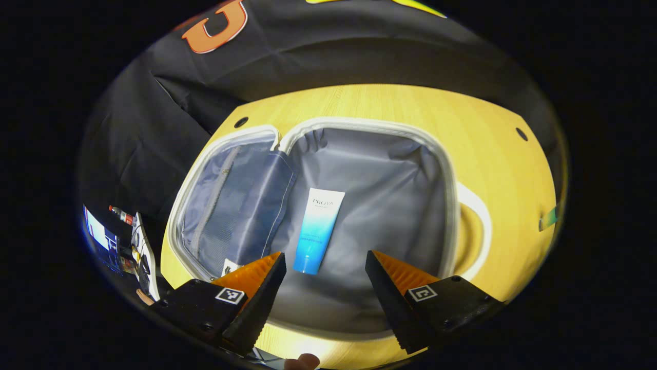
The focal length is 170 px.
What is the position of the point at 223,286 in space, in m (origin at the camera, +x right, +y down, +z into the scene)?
(-0.065, 0.070, 0.070)

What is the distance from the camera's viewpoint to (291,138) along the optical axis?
21.4 centimetres

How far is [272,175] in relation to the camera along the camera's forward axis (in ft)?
0.625

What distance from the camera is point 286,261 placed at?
0.608ft

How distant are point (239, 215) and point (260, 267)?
0.084 meters

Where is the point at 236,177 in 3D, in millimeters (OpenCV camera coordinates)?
(-146, -21, 238)

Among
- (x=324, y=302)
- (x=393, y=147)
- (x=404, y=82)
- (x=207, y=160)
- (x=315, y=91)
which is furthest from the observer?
(x=315, y=91)

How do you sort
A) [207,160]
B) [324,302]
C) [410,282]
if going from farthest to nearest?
[207,160], [324,302], [410,282]

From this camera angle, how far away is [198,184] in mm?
255

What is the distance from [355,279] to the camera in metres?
0.161

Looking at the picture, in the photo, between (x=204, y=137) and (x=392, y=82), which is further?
(x=204, y=137)

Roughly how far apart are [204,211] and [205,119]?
0.690 m

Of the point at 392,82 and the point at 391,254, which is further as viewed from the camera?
the point at 392,82

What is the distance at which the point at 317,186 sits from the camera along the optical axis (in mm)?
237

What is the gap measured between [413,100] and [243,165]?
42.3 cm

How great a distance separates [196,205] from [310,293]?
26.2cm

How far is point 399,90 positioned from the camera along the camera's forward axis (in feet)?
1.141

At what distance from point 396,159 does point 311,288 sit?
22.5 cm

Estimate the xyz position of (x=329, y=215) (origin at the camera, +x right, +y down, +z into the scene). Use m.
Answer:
(0.003, 0.037, 0.200)

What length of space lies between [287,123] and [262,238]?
319 millimetres

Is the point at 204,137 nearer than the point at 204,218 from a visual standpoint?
No

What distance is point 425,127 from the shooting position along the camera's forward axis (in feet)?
0.892

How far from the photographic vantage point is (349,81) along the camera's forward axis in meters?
0.375
